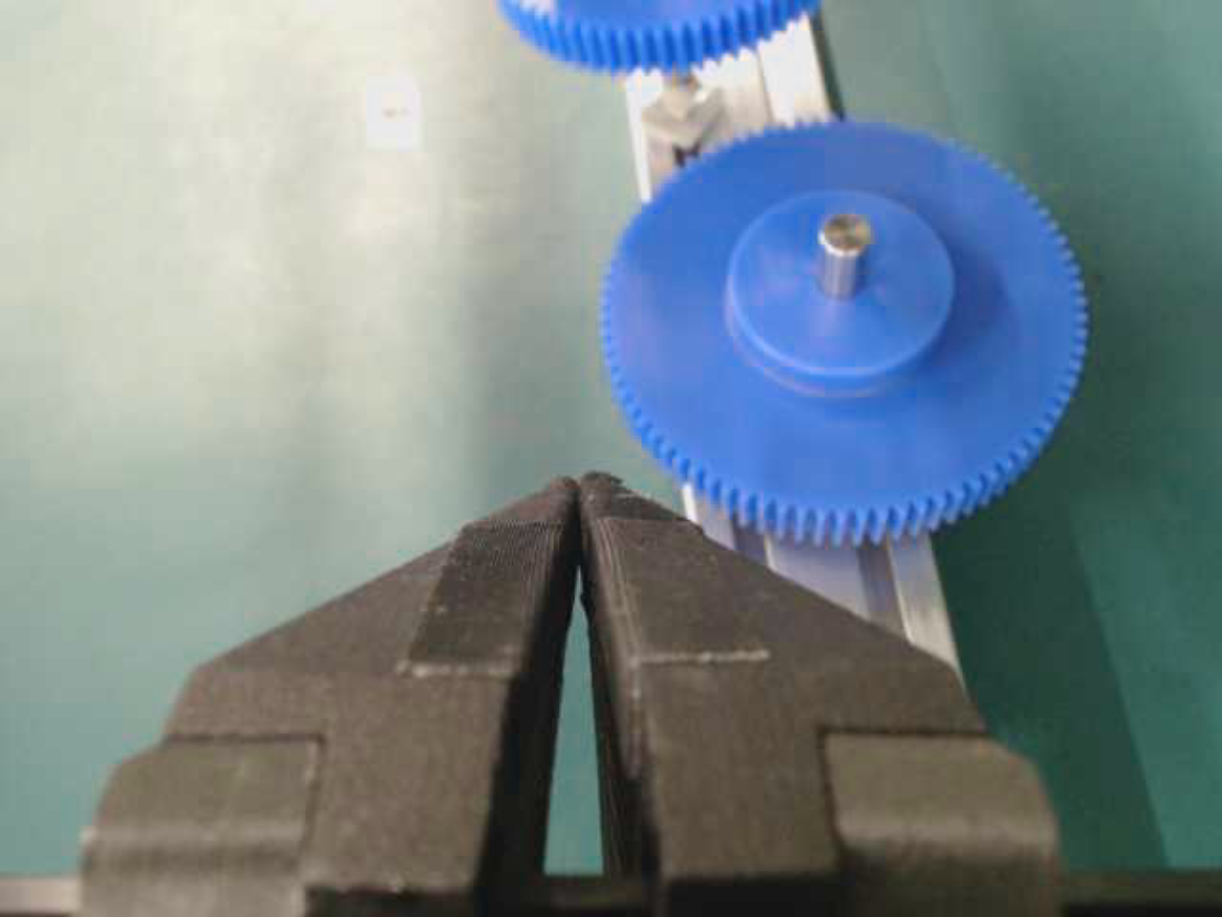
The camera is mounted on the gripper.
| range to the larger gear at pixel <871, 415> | 30cm |
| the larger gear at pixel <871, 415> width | 12cm |
